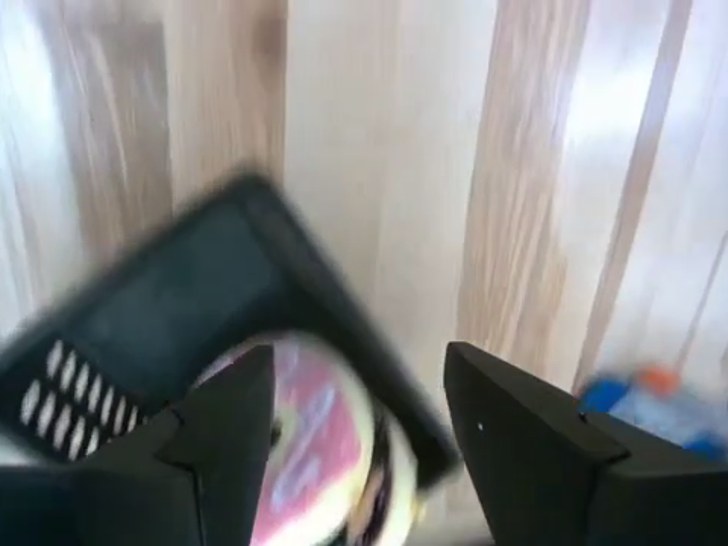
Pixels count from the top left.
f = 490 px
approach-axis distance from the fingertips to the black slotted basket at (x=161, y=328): 86 mm
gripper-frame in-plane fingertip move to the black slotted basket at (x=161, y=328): left by 76 mm, down by 33 mm
